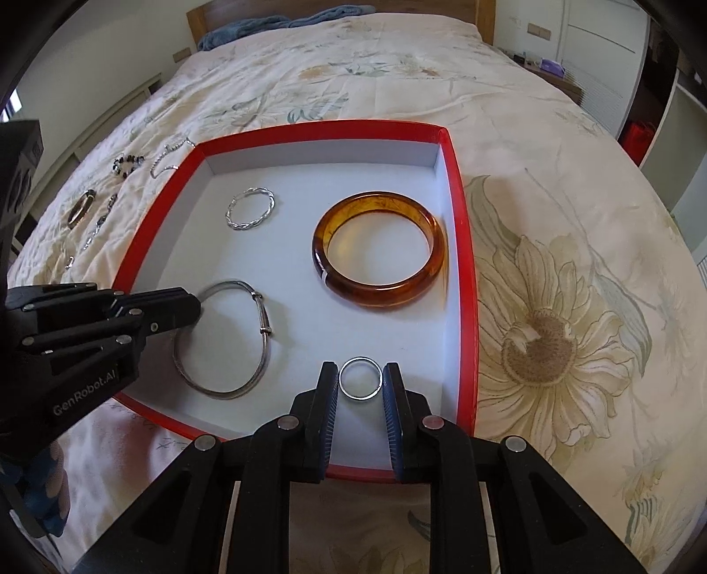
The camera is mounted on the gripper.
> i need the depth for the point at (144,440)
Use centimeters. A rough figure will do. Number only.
11
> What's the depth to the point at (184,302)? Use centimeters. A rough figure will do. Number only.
13
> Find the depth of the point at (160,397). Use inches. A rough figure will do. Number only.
5
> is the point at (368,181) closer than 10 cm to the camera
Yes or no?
No
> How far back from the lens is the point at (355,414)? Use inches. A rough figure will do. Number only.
5
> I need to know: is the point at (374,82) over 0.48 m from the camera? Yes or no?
No
